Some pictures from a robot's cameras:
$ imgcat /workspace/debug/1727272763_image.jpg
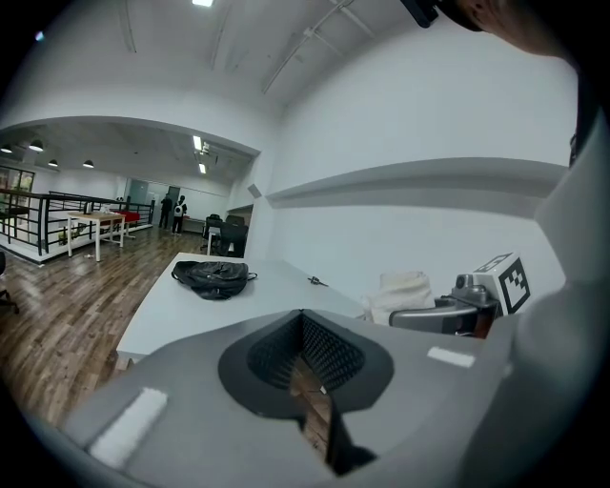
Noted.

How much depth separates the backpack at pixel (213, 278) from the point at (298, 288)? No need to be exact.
The gap is 305 mm.

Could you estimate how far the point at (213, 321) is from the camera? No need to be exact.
Somewhere near 397 mm.

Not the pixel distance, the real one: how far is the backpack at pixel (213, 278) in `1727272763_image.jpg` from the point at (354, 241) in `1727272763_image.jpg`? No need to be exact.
About 788 mm.

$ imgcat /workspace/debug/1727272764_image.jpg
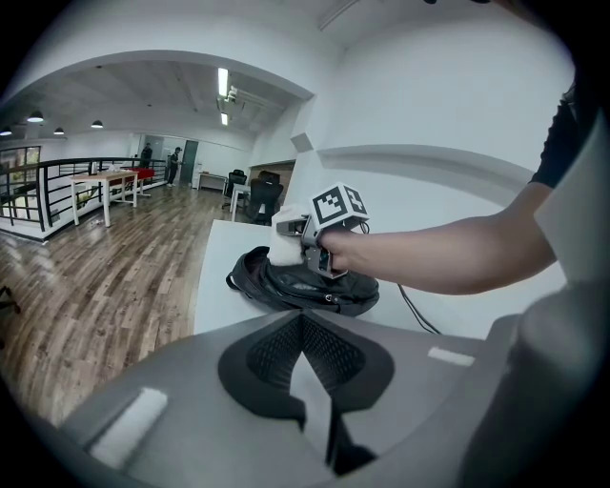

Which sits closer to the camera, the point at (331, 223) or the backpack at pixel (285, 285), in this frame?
The point at (331, 223) is closer.

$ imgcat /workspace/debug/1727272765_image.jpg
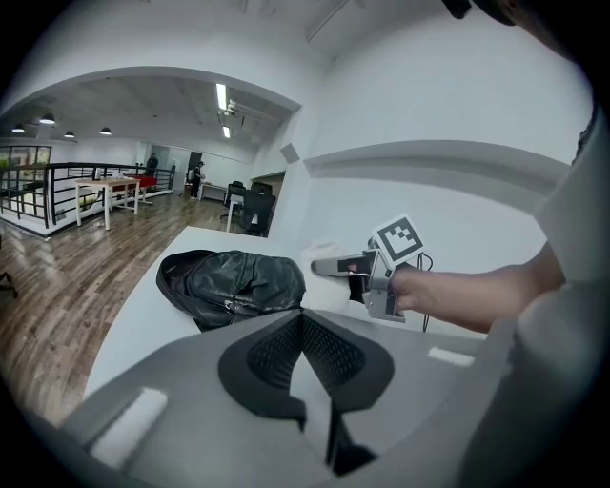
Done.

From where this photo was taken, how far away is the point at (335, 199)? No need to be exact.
1166 mm.

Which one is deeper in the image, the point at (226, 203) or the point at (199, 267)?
The point at (226, 203) is the farther one.

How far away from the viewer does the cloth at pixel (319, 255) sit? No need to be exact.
Roughly 271 mm from the viewpoint.

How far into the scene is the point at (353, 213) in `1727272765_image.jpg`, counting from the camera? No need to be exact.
I'd say 975 mm.

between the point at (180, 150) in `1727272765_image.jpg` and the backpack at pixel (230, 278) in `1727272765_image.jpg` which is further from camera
My answer is the point at (180, 150) in `1727272765_image.jpg`.

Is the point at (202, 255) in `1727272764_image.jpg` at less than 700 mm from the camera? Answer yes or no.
no

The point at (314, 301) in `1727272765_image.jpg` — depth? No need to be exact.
I'd say 247 mm.

